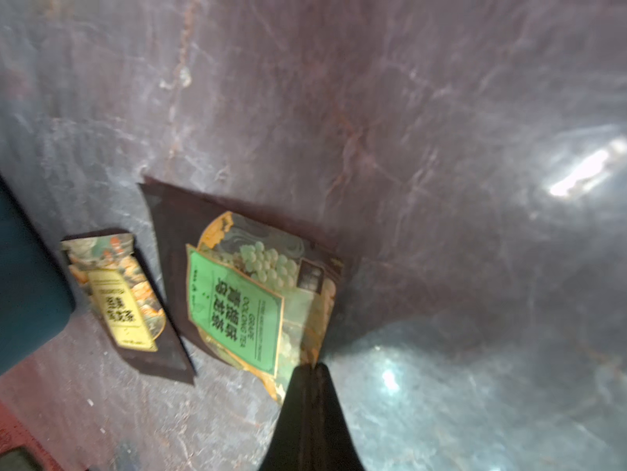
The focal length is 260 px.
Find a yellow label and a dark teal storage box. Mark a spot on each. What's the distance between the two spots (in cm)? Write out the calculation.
Yellow label: pixel (113, 295), depth ≈ 15.0 cm
Dark teal storage box: pixel (5, 301), depth ≈ 14.9 cm
Gap across the image ≈ 6.0 cm
Depth gap = 15.0 - 14.9 = 0.1 cm
Straight-line distance = sqrt(gap across the image^2 + depth gap^2) = sqrt(6.0^2 + 0.1^2) = 6.0 cm
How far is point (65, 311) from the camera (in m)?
0.180
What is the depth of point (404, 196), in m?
0.069
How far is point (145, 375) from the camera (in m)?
0.184
